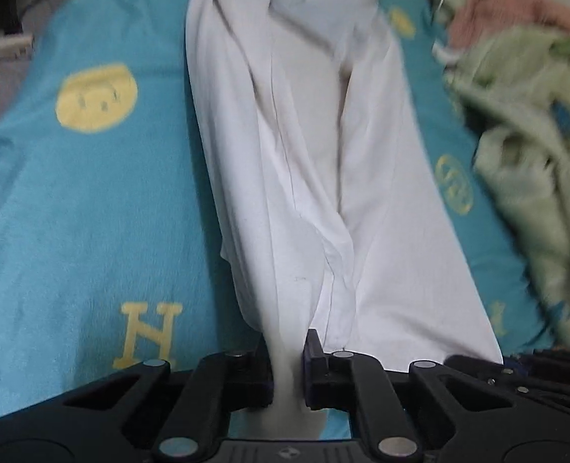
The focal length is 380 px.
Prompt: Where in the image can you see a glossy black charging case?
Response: I can't see the glossy black charging case here.

